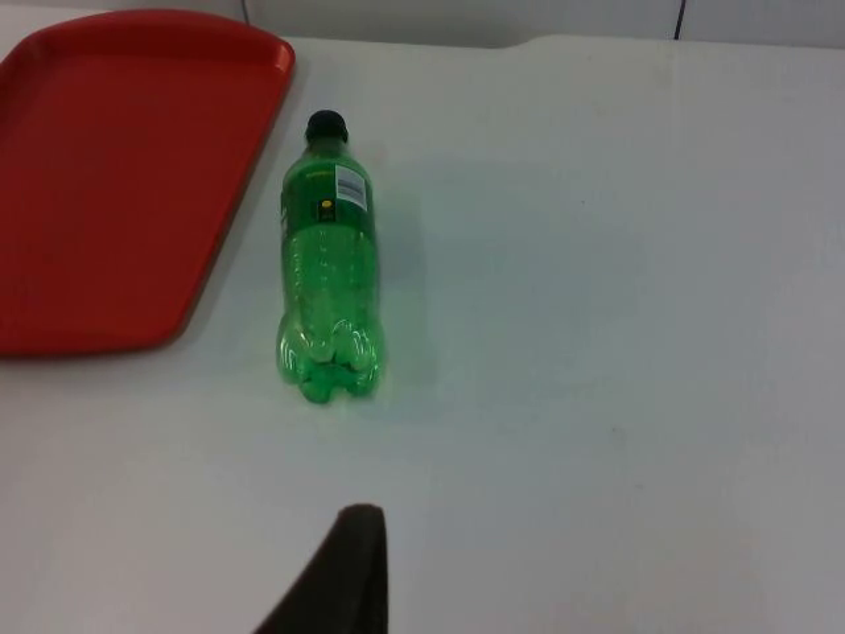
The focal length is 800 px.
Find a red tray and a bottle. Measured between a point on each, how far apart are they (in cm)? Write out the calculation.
Red tray: at (139, 112), depth ≈ 67.2 cm
Bottle: at (330, 344), depth ≈ 46.4 cm
Difference across the image ≈ 26.3 cm
Depth difference = 67.2 − 46.4 = 20.8 cm
Distance = √(difference across the image² + depth difference²) = √(26.3² + 20.8²) = 33.5 cm
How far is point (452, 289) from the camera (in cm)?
53.1
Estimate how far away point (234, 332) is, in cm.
51.5
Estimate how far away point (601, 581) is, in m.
0.398
